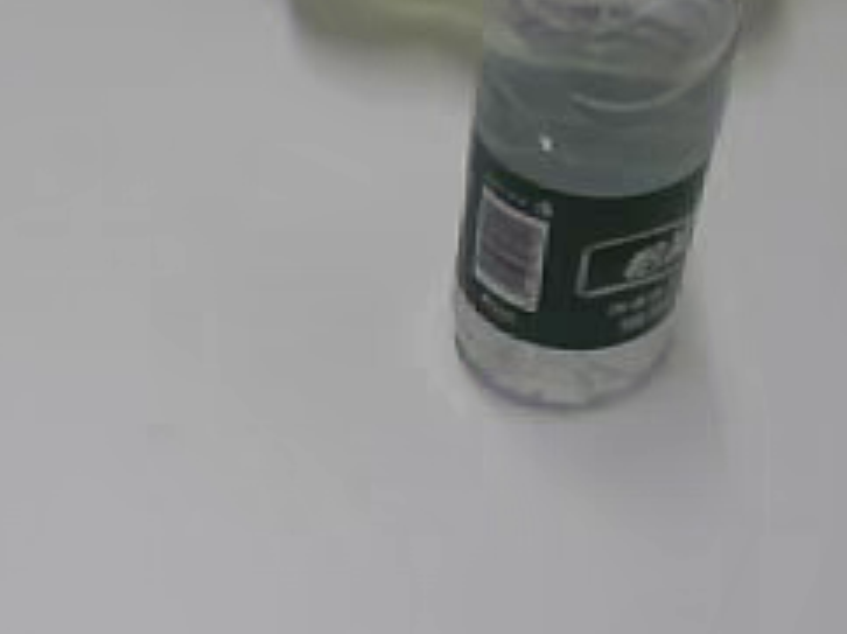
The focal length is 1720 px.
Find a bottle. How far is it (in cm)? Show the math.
Pixel: (614, 22)
Edge pixels: (487, 38), (725, 80)
Apparent size = sqrt((725 - 487)**2 + (80 - 38)**2) = 242 px
Actual size ~ 5.4 cm
Depth = focal length * actual size / apparent size = 1720 * 5.4 / 242 = 38.4 cm
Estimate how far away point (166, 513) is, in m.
0.437
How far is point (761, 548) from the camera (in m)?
0.426
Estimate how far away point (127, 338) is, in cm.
47.8
